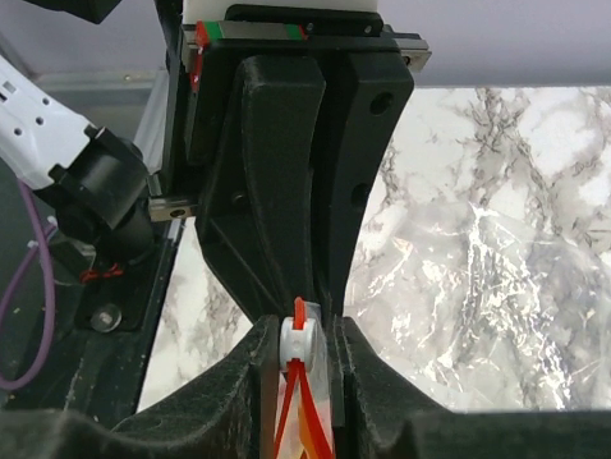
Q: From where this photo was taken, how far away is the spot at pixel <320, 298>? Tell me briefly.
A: The camera is separated from the spot at pixel <320, 298> by 177 millimeters.
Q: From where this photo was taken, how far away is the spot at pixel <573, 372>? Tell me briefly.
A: The camera is separated from the spot at pixel <573, 372> by 421 millimeters.
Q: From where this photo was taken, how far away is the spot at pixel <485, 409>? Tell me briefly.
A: The camera is separated from the spot at pixel <485, 409> by 414 millimeters.
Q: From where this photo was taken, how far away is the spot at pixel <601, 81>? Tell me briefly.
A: The camera is separated from the spot at pixel <601, 81> by 641 millimeters.
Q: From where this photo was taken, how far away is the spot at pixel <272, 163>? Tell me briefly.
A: The camera is separated from the spot at pixel <272, 163> by 150 millimeters.
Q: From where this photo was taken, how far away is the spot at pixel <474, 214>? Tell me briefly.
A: The camera is separated from the spot at pixel <474, 214> by 526 millimeters.
